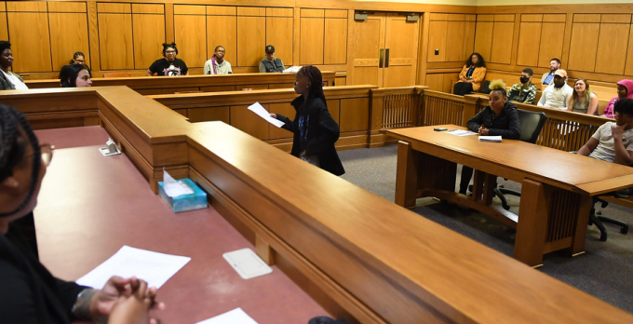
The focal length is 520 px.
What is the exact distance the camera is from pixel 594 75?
10375mm

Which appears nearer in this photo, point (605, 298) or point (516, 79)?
point (605, 298)

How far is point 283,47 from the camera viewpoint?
1071cm

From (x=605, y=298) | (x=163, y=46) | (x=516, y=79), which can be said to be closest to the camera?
(x=605, y=298)

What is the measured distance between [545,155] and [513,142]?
521mm

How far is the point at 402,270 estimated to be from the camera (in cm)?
130

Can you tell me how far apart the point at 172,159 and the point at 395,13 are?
10.2 metres

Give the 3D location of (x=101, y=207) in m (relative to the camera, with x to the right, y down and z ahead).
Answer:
(-1.10, 0.23, 2.68)

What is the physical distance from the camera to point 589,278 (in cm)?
390

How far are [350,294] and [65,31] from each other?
882cm

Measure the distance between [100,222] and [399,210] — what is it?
4.87ft

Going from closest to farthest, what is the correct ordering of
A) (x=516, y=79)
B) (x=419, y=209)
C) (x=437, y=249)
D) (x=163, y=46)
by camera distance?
(x=437, y=249) → (x=419, y=209) → (x=163, y=46) → (x=516, y=79)

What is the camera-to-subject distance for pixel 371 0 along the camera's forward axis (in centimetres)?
1150

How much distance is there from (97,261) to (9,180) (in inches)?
44.0

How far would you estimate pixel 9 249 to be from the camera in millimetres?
1075

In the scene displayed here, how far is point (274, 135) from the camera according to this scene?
708 cm

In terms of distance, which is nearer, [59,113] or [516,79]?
[59,113]

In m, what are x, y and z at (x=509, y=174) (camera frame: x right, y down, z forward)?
(1.47, 0.10, 3.99)

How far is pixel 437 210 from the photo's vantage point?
17.3ft

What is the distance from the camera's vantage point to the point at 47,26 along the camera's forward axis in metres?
8.66

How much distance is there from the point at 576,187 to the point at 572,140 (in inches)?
110

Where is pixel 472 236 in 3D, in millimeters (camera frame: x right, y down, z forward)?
(1380, 663, 4637)

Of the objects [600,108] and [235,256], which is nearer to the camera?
[235,256]
